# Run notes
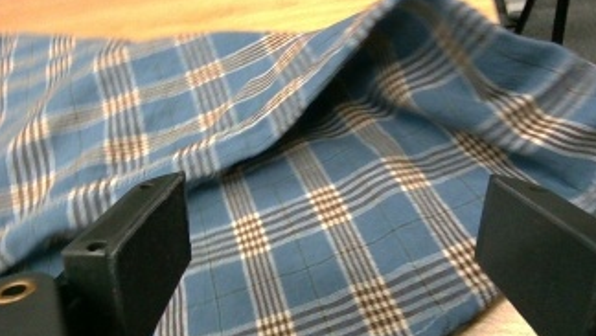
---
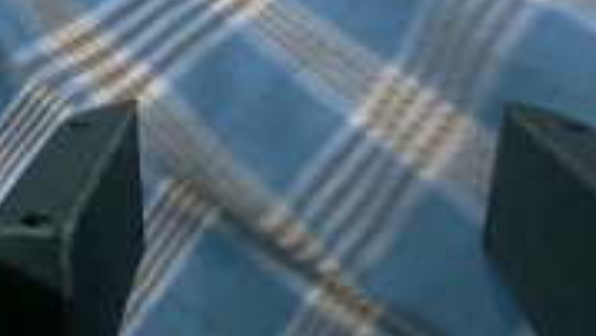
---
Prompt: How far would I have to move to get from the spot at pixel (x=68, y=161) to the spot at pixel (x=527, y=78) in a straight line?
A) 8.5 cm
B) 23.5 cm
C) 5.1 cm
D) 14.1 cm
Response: A)

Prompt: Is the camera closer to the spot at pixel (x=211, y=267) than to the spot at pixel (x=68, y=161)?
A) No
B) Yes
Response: A)

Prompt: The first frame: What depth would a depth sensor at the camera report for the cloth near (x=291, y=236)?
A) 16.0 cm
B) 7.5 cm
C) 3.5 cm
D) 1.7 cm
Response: A)

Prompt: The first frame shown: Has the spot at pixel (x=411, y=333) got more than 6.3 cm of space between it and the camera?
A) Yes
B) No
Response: A)

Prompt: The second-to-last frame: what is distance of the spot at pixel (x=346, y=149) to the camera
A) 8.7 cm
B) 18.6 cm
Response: B)

